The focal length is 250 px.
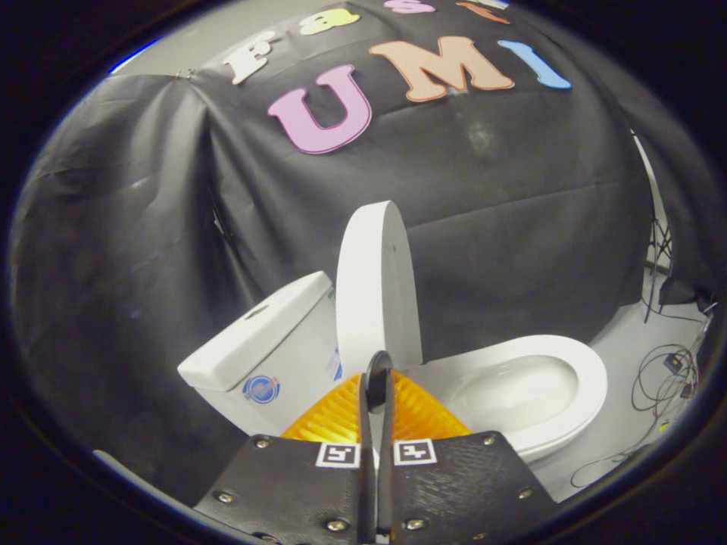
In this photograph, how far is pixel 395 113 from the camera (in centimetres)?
55.1

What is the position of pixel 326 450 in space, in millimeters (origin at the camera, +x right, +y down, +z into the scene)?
(-14, 69, 62)

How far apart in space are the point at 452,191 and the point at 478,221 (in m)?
0.118

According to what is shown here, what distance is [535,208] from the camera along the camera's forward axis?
55.4cm

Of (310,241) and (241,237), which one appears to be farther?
(310,241)

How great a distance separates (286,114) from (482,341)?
106.9cm

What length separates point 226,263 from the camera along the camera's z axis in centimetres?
61.8

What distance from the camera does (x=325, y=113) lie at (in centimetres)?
58.7

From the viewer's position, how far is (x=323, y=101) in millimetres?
567

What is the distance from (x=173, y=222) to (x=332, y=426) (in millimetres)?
675

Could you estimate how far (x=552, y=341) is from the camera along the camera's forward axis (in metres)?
0.384

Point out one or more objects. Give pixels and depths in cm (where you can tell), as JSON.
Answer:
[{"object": "open bowl", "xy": [514, 393]}, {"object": "tank", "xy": [263, 332], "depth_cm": 27.8}, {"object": "seat", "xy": [587, 364]}, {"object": "toilet lid", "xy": [375, 283]}]

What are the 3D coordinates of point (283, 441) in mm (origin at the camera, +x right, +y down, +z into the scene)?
(-30, 69, 65)

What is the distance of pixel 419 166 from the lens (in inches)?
23.76

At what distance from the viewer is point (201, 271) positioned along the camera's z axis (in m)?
0.533

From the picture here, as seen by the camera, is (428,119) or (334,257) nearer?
(428,119)

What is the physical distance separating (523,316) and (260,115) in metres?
1.163

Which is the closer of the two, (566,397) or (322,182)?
(566,397)
